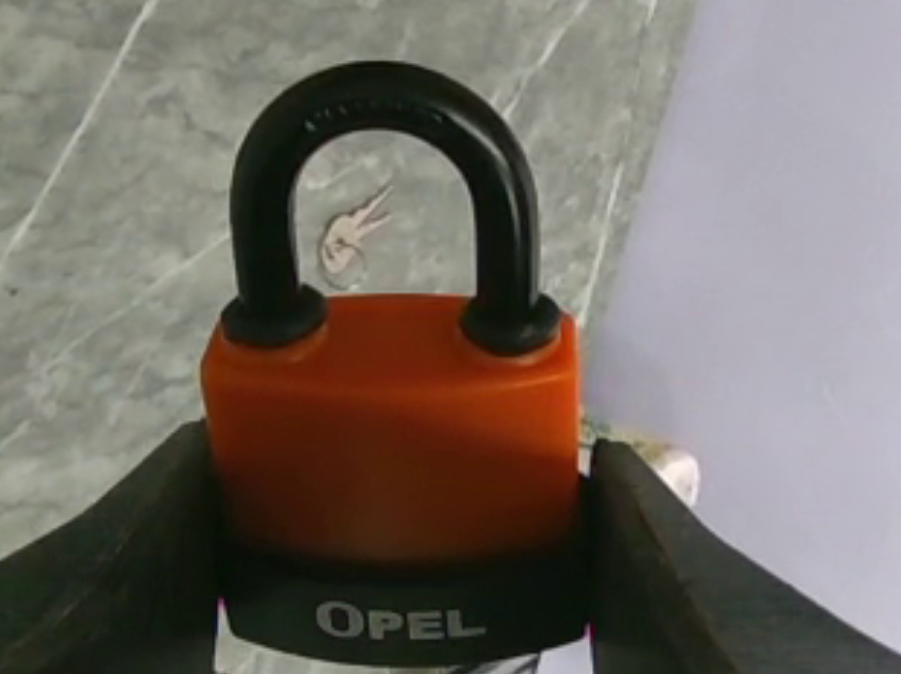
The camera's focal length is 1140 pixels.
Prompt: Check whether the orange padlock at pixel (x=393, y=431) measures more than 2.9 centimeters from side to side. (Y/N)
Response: Y

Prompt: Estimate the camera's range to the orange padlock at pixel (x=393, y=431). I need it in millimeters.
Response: The orange padlock at pixel (x=393, y=431) sits about 121 millimeters away.

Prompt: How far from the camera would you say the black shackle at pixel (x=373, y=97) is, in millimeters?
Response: About 109 millimeters.

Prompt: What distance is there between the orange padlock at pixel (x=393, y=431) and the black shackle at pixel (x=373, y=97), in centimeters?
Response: It comes to 3.5 centimeters.

